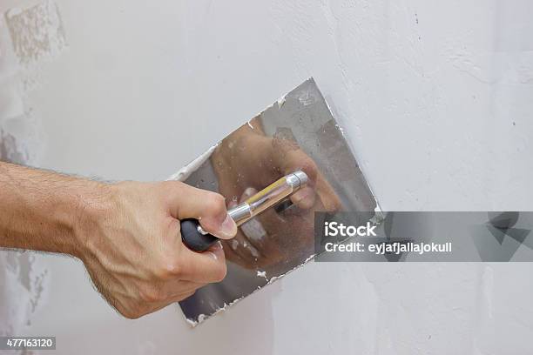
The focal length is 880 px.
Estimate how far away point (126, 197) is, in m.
0.647
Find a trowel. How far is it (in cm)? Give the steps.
Location: (273, 193)
Endpoints: (194, 324), (327, 104)
Size in the image = √((327 - 194)² + (324 - 104)²) = 257 px
Physical size ≈ 21.0 cm
Depth = focal length × physical size / size in the image = 880 × 21.0 / 257 = 71.9 cm
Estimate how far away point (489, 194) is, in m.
0.622
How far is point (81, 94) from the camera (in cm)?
91.1
